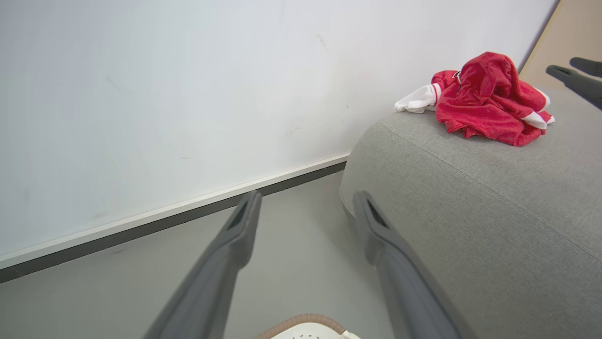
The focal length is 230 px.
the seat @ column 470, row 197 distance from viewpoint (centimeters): 34.4
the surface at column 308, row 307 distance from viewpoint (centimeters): 49.4
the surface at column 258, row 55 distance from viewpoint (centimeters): 49.8
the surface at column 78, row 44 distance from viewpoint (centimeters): 33.9
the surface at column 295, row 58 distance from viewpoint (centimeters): 54.6
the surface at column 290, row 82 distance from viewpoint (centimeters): 57.4
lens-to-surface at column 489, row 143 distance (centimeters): 38.2
